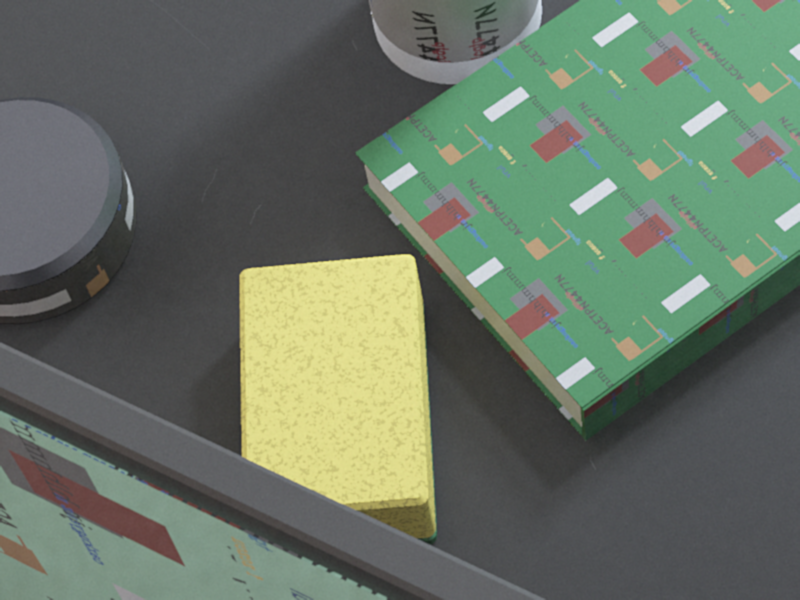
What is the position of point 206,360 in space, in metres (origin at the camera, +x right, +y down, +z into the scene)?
(-0.072, 0.023, 0.839)

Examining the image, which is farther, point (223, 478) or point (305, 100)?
point (305, 100)

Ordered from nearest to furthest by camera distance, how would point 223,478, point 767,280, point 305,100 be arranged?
point 223,478 < point 767,280 < point 305,100

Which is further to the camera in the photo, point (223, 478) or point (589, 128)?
point (589, 128)

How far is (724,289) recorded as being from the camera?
2.631ft

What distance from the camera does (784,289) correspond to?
0.823 meters

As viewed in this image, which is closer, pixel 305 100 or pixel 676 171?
pixel 676 171

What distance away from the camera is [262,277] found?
0.809 metres

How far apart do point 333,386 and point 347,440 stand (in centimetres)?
2.2

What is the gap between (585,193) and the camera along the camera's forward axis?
82.7cm

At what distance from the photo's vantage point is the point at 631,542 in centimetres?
78.8

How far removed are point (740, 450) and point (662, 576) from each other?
0.182 ft

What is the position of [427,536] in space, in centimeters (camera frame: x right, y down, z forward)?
(1.0, 8.3, 78.7)

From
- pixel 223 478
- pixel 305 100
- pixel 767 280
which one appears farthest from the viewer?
pixel 305 100

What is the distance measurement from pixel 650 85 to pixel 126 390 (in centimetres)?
22.8

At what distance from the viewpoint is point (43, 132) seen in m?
0.853

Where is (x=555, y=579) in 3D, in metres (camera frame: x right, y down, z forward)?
(0.054, 0.098, 0.784)

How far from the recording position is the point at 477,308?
0.836 meters

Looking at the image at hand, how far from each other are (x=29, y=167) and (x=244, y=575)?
496 millimetres

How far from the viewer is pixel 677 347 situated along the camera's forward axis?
79.8 cm

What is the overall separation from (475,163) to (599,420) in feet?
0.359

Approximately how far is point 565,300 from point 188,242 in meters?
0.154

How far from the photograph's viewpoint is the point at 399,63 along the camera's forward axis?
35.05 inches
